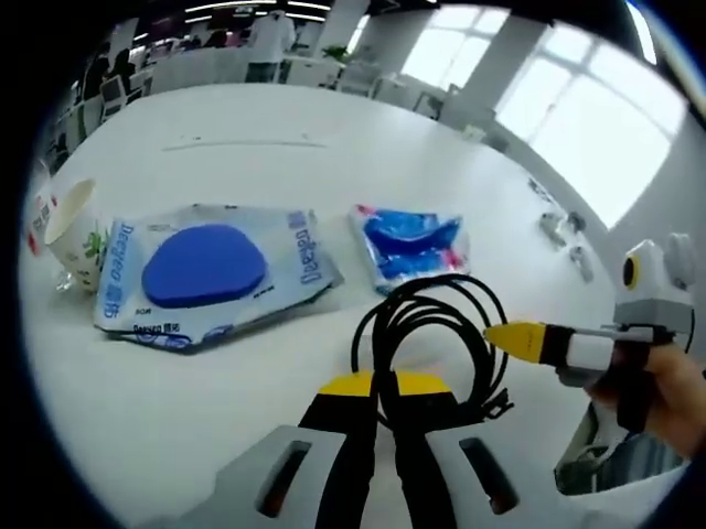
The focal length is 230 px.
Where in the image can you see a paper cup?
(75, 231)

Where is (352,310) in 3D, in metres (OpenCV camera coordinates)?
(-0.019, 0.032, 0.190)

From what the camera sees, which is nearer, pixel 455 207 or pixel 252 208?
pixel 252 208

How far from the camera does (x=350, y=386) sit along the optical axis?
0.091m

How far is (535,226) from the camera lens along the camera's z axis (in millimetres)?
550

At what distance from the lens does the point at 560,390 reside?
0.218m

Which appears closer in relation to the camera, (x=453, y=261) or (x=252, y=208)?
(x=252, y=208)

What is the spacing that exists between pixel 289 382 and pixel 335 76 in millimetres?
3189

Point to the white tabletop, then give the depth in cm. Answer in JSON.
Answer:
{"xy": [276, 165], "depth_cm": 27.4}

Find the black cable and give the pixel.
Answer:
(436, 336)

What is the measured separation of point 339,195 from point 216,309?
197mm

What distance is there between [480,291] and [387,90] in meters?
3.215

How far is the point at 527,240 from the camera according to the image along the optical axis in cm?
44.6

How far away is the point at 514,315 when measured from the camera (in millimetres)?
267

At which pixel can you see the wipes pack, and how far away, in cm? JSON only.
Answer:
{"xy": [210, 276], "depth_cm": 14.4}

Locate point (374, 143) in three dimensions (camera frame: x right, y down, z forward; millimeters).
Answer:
(-3, -265, 434)

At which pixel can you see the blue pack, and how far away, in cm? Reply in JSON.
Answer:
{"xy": [410, 245], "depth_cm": 23.6}

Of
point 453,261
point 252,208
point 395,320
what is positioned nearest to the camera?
point 395,320

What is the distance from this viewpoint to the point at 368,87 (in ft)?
7.620

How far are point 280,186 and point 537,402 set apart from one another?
1.319 feet

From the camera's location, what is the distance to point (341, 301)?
19.1 cm

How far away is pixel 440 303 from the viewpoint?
161 mm
